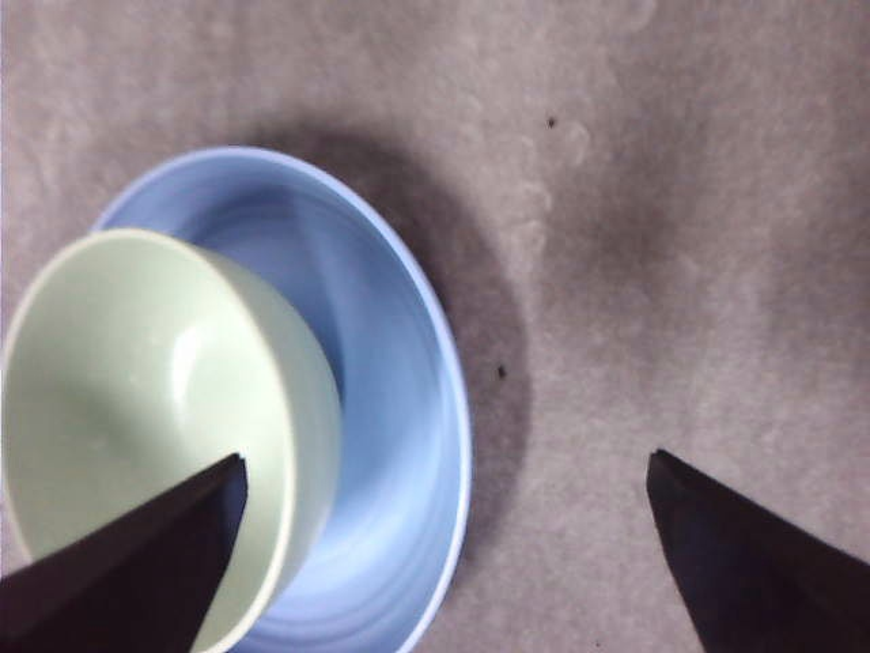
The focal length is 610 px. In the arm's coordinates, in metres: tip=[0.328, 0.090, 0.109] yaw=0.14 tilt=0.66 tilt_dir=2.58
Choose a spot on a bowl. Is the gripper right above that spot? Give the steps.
Bowl: pixel (158, 361)
Where the gripper would land: (573, 430)
Offset right in the image ≈ -0.163 m
Offset up in the image ≈ 0.018 m
Image right, in the arm's axes = (cos(yaw), sin(yaw)) = (cos(0.14), sin(0.14)) = (0.990, 0.140)
Image up, in the arm's axes = (-sin(yaw), cos(yaw)) = (-0.140, 0.990)
Move = offset right * image right + offset up * image up = -0.163 * (0.990, 0.140) + 0.018 * (-0.140, 0.990) = (-0.164, -0.005) m
Goal = tip + move = (0.328, 0.090) + (-0.164, -0.005) = (0.164, 0.085) m
Distance to move = sqrt((-0.164)^2 + (-0.005)^2) = 0.164 m
Lined up (within 0.02 m)? 0.164 >= 0.02, so no
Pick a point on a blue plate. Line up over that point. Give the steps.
Blue plate: pixel (367, 592)
Where the gripper would land: (573, 430)
Offset right in the image ≈ -0.072 m
Offset up in the image ≈ -0.063 m
Image right, in the arm's axes = (cos(yaw), sin(yaw)) = (cos(0.14), sin(0.14)) = (0.990, 0.140)
Image up, in the arm's axes = (-sin(yaw), cos(yaw)) = (-0.140, 0.990)
Move = offset right * image right + offset up * image up = -0.072 * (0.990, 0.140) + (-0.063) * (-0.140, 0.990) = (-0.062, -0.072) m
Goal = tip + move = (0.328, 0.090) + (-0.062, -0.072) = (0.266, 0.018) m
Distance to move = sqrt((-0.062)^2 + (-0.072)^2) = 0.095 m
Lined up to begin with (within 0.02 m)? 0.095 >= 0.02, so no
